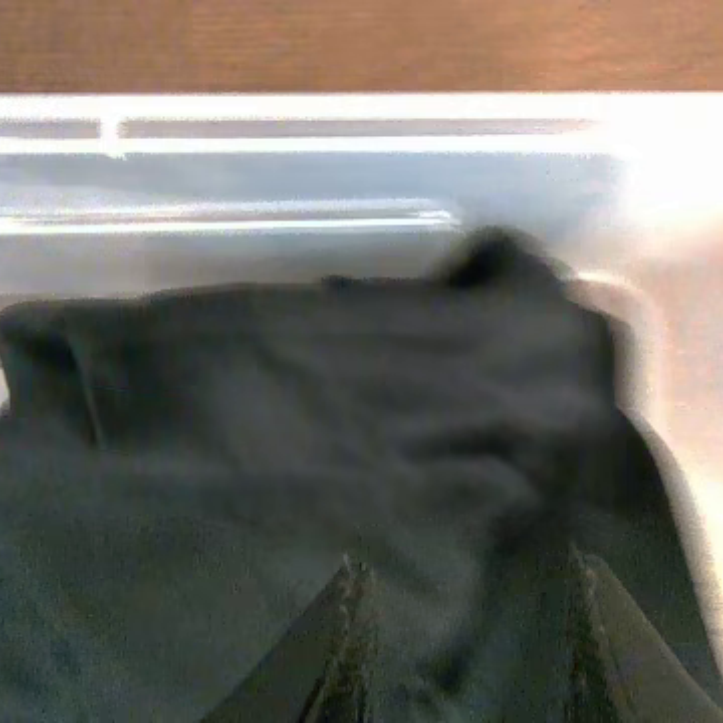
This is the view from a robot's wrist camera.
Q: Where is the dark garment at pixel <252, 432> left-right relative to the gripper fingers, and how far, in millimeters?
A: 50 millimeters left
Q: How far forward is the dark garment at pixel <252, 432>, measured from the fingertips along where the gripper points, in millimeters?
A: 74 millimeters
